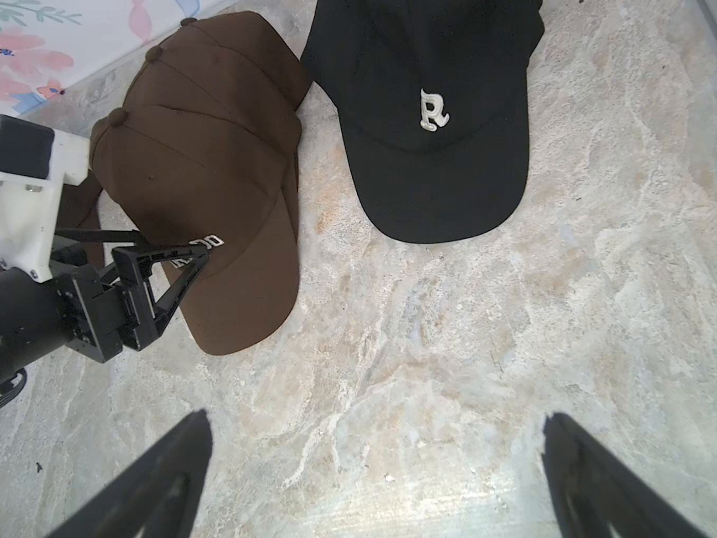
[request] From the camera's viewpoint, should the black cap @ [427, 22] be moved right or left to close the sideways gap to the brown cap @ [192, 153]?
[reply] left
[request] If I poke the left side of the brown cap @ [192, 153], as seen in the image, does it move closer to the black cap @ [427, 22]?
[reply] yes
